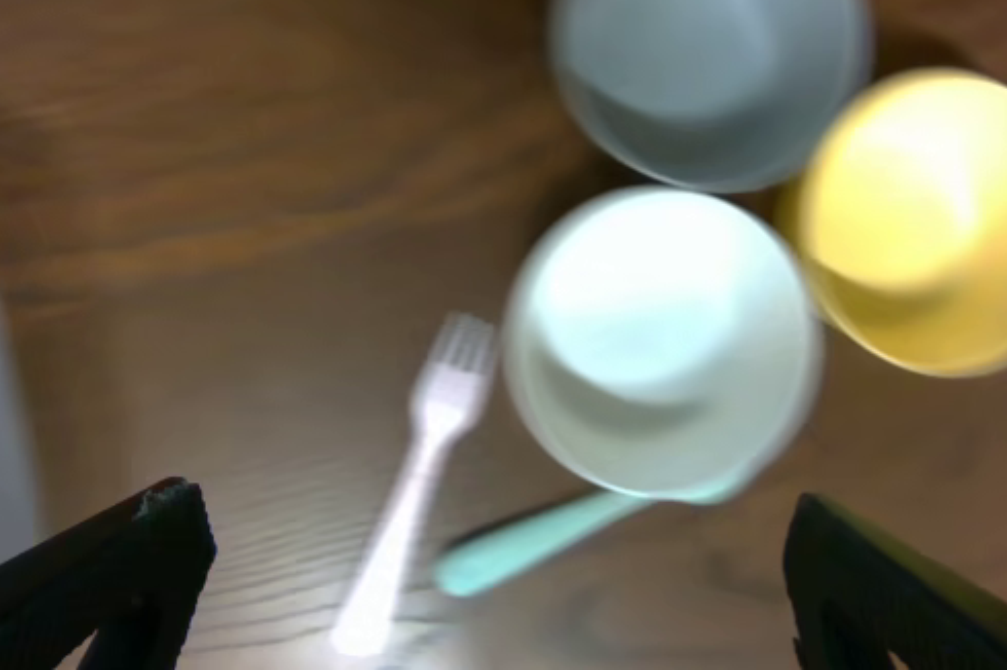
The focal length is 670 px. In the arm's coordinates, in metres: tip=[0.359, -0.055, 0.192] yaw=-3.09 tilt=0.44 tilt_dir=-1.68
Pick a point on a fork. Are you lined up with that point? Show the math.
Fork: pixel (449, 393)
Going straight down, the gripper lands at: (455, 381)
Gap right in the image: about -0.003 m
Gap up in the image: about -0.006 m
Image right, in the arm's axes = (cos(yaw), sin(yaw)) = (cos(-3.09), sin(-3.09)) = (-0.999, -0.052)
Image up, in the arm's axes = (-sin(yaw), cos(yaw)) = (0.052, -0.999)
Move = gap right * image right + gap up * image up = -0.003 * (-0.999, -0.052) + (-0.006) * (0.052, -0.999) = (0.003, 0.006) m
Target = tip + move = (0.359, -0.055) + (0.003, 0.006) = (0.362, -0.049) m
Length of the move = sqrt(0.003^2 + 0.006^2) = 0.007 m
Lined up (within 0.02 m)? 0.007 < 0.02, so yes
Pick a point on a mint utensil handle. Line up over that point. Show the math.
Mint utensil handle: pixel (486, 560)
Going straight down, the gripper lands at: (455, 381)
Gap right in the image: about 0.014 m
Gap up in the image: about -0.082 m
Image right, in the arm's axes = (cos(yaw), sin(yaw)) = (cos(-3.09), sin(-3.09)) = (-0.999, -0.052)
Image up, in the arm's axes = (-sin(yaw), cos(yaw)) = (0.052, -0.999)
Move = gap right * image right + gap up * image up = 0.014 * (-0.999, -0.052) + (-0.082) * (0.052, -0.999) = (-0.018, 0.081) m
Target = tip + move = (0.359, -0.055) + (-0.018, 0.081) = (0.341, 0.026) m
Length of the move = sqrt((-0.018)^2 + 0.081^2) = 0.083 m
Already lined up (within 0.02 m)? 0.083 >= 0.02, so no
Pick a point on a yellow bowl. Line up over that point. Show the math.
Yellow bowl: pixel (938, 220)
Going straight down, the gripper lands at: (455, 381)
Gap right in the image: about 0.225 m
Gap up in the image: about 0.073 m
Image right, in the arm's axes = (cos(yaw), sin(yaw)) = (cos(-3.09), sin(-3.09)) = (-0.999, -0.052)
Image up, in the arm's axes = (-sin(yaw), cos(yaw)) = (0.052, -0.999)
Move = gap right * image right + gap up * image up = 0.225 * (-0.999, -0.052) + 0.073 * (0.052, -0.999) = (-0.221, -0.085) m
Target = tip + move = (0.359, -0.055) + (-0.221, -0.085) = (0.138, -0.140) m
Length of the move = sqrt((-0.221)^2 + (-0.085)^2) = 0.237 m
Already lined up (within 0.02 m)? 0.237 >= 0.02, so no
